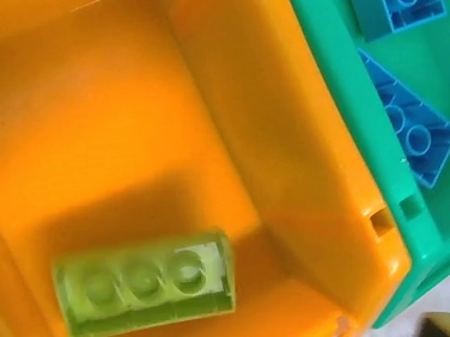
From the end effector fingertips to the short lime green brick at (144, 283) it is 0.067 meters.
